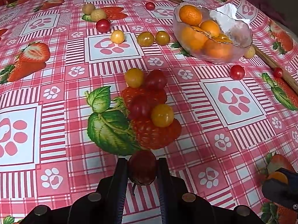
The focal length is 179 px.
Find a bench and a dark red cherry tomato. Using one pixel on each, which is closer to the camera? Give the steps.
Bench: at (241, 139), depth ≈ 16.3 cm
Dark red cherry tomato: at (142, 170), depth ≈ 11.2 cm
Compare the depths: 11.2 < 16.3
Closer to the camera: dark red cherry tomato
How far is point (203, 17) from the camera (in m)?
0.253
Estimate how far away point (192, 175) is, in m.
0.139
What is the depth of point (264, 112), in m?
0.188
